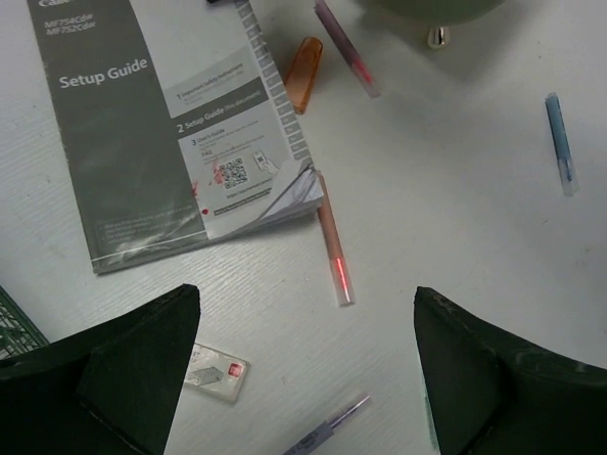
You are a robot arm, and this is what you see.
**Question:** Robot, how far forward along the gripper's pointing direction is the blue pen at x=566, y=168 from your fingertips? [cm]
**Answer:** 25.5 centimeters

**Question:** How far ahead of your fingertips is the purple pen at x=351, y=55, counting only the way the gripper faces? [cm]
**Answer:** 32.8 centimeters

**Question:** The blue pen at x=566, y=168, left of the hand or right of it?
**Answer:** Right

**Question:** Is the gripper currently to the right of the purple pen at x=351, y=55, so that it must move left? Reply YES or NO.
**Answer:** NO

